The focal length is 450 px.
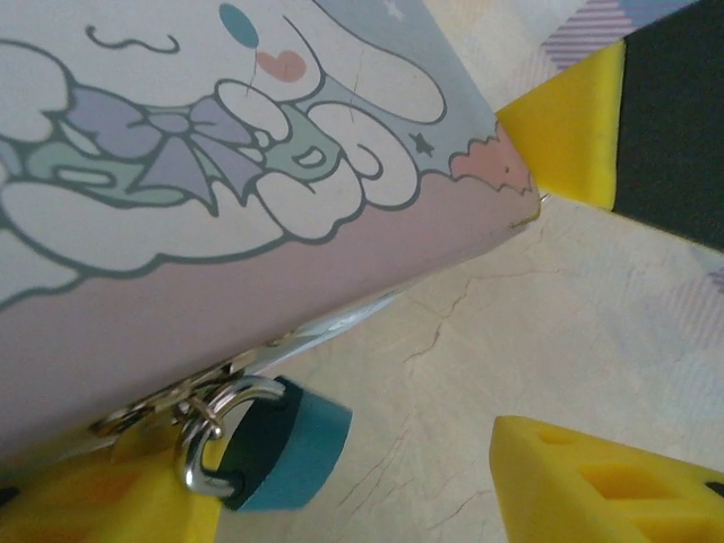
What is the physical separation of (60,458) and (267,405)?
35 mm

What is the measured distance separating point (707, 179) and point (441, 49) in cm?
6.3

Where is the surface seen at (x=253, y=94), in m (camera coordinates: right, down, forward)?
(-0.014, -0.025, 0.063)

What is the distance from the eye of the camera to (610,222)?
1.194ft

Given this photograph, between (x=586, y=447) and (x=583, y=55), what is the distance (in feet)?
1.987

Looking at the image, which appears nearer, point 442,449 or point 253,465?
point 253,465

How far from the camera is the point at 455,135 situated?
0.092 meters

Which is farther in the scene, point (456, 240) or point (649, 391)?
point (649, 391)

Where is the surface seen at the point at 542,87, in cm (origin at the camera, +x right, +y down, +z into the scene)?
(4.4, -4.4, 10.4)

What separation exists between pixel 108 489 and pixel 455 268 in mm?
163

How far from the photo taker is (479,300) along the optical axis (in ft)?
0.662

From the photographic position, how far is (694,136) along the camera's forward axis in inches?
3.38

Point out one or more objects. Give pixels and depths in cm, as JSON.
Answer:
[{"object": "padlock", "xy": [289, 447], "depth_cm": 8.1}]

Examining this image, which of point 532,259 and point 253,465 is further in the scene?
point 532,259

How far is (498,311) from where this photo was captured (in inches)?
8.14

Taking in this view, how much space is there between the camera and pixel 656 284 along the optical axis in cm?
36.0

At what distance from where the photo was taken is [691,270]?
44.3 centimetres

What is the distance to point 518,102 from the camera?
0.110 m
